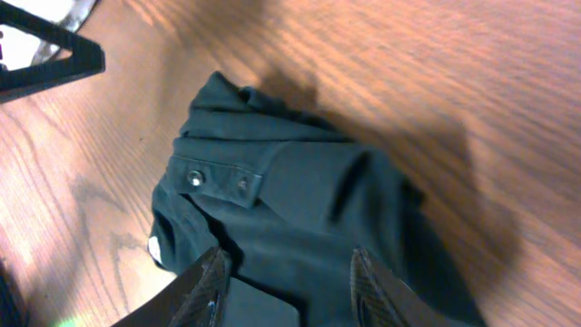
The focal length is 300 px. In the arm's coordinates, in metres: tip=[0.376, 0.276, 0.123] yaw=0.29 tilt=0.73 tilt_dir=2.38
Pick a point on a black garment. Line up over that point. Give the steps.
Black garment: at (301, 195)
Going straight down, the gripper lands at: (349, 246)
Gap right in the picture ≈ -0.021 m
Gap up in the picture ≈ 0.029 m
Picture right, in the arm's axes = (cos(yaw), sin(yaw)) = (cos(0.29), sin(0.29)) = (0.958, 0.286)
Picture up, in the arm's axes = (-sin(yaw), cos(yaw)) = (-0.286, 0.958)
Move = gap right × picture right + gap up × picture up = -0.021 × (0.958, 0.286) + 0.029 × (-0.286, 0.958) = (-0.028, 0.022) m
Goal = tip + move = (0.376, 0.276) + (-0.028, 0.022) = (0.348, 0.298) m
Distance to move = √((-0.028)² + 0.022²) = 0.036 m
Already lined up (within 0.02 m)? 0.036 ≥ 0.02, so no
